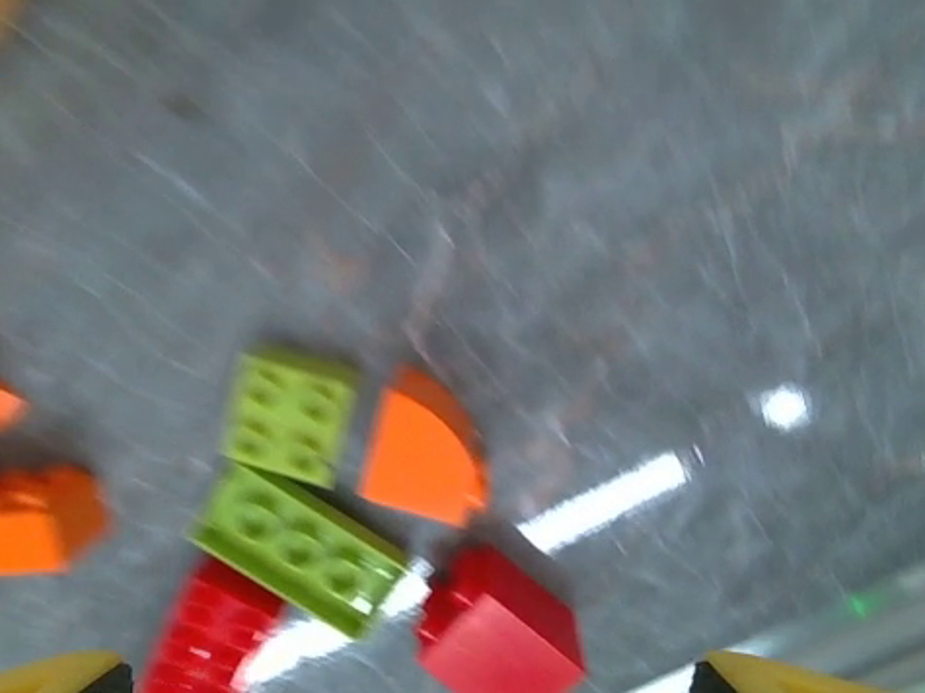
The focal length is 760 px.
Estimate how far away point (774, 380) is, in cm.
21.9
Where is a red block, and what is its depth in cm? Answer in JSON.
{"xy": [499, 635], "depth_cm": 21.5}
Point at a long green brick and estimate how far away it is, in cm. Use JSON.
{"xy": [296, 551], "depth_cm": 23.9}
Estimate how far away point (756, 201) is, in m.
0.207
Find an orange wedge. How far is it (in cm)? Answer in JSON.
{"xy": [421, 450], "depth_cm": 20.3}
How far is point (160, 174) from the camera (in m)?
0.222
